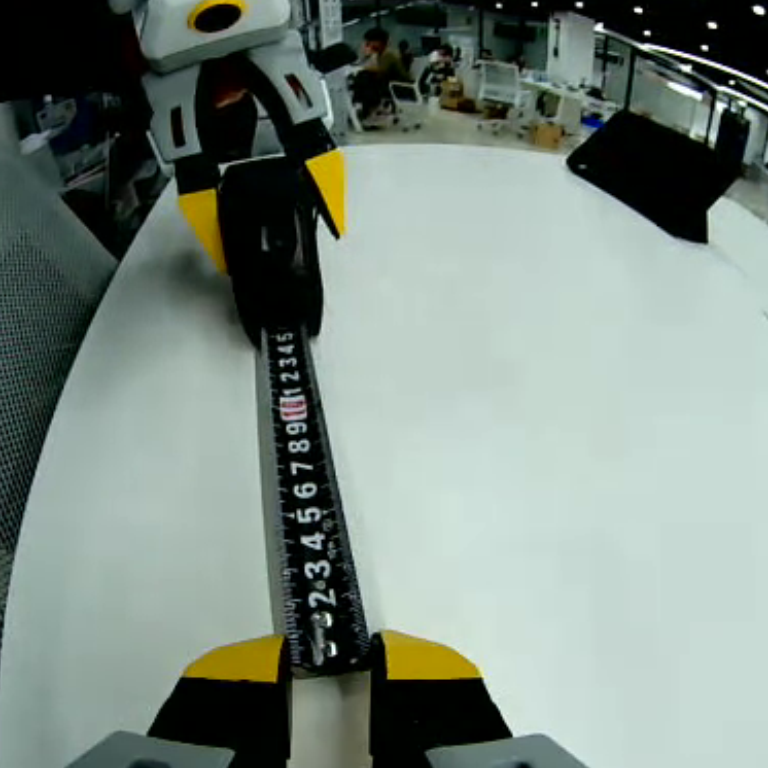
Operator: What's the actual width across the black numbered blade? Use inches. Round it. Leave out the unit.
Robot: 1
